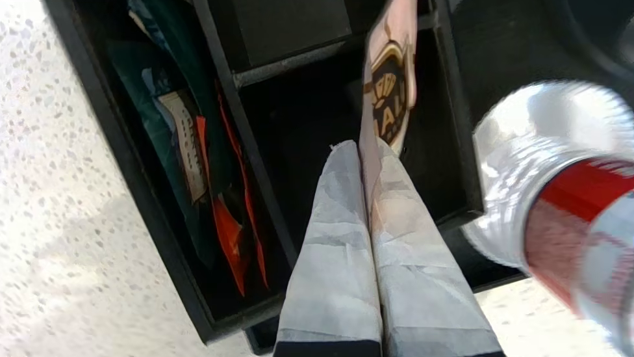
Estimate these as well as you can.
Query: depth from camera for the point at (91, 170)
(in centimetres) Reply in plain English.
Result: Measured from the camera, the point at (91, 170) is 23.3 centimetres away.
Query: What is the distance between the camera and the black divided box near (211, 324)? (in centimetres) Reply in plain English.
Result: Looking through the camera, the black divided box near (211, 324) is about 15.3 centimetres away.
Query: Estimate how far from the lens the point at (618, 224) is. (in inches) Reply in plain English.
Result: The point at (618, 224) lies at roughly 5.3 inches from the camera.
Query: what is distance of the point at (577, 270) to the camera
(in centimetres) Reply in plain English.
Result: The distance between the lens and the point at (577, 270) is 14.6 centimetres.
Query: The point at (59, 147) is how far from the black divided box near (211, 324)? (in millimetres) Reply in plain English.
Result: The direct distance between the black divided box near (211, 324) and the point at (59, 147) works out to 143 millimetres.
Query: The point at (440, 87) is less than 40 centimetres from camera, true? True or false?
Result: True.
